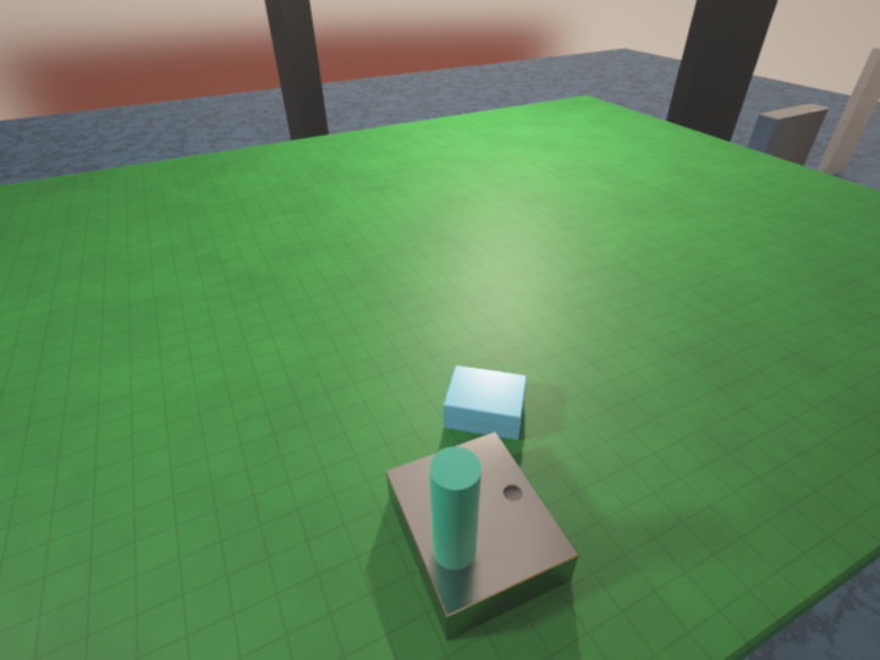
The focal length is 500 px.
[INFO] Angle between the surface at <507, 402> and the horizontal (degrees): 0
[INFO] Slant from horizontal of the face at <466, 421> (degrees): 90
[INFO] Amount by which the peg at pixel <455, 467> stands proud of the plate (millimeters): 64
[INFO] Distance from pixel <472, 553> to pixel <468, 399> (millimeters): 113
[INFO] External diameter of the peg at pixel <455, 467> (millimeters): 22
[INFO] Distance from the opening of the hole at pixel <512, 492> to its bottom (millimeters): 5
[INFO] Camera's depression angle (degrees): 38
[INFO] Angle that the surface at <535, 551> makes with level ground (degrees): 0
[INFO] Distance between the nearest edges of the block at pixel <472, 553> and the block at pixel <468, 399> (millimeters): 18
